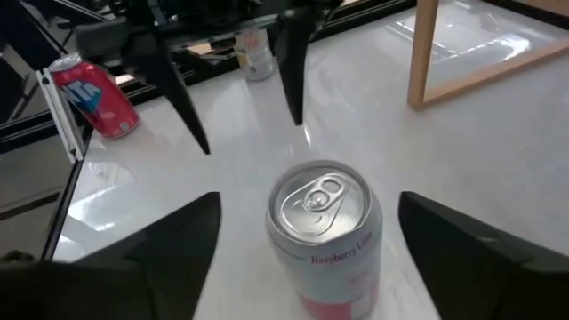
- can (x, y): (324, 235)
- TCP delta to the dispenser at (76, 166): Dispenser not found
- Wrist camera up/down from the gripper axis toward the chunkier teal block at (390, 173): Not in this picture
